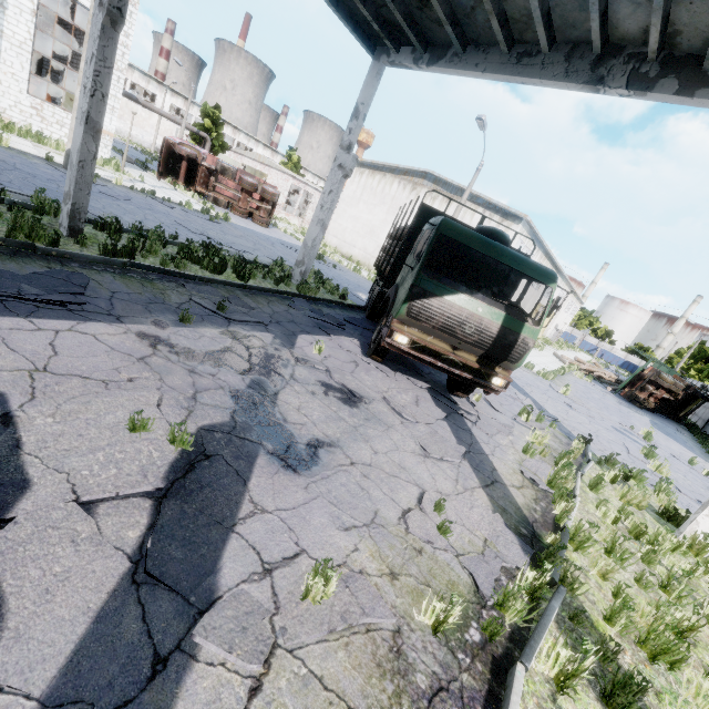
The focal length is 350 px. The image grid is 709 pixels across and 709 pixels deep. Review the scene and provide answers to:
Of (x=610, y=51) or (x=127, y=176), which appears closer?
(x=610, y=51)

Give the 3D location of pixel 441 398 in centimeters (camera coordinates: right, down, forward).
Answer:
(211, 106, 861)

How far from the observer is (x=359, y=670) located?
2.54m

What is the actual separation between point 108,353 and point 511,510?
6.14 meters

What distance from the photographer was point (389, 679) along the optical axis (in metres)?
2.57

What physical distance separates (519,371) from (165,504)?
56.6 ft

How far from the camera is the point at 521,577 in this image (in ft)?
13.3

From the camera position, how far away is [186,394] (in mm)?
4551

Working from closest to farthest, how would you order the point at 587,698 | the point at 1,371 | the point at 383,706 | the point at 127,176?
the point at 383,706, the point at 587,698, the point at 1,371, the point at 127,176

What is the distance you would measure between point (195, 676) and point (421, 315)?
614 centimetres

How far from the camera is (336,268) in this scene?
22.8 metres

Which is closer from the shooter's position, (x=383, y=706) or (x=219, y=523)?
(x=383, y=706)

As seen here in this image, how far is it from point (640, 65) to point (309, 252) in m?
9.71

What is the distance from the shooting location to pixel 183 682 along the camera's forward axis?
209 cm

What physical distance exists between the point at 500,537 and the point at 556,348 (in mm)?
45679

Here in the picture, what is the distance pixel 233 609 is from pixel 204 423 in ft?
7.10

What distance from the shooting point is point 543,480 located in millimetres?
6781

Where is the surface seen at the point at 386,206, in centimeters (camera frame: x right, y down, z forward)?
(270, -1265, 3031)

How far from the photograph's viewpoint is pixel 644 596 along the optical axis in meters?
4.86

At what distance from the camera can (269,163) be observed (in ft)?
133

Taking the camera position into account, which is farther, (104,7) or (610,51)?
(610,51)

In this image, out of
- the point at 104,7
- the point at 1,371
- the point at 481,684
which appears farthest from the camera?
the point at 104,7

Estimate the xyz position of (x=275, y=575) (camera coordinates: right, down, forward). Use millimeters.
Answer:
(-650, 1814, 2910)
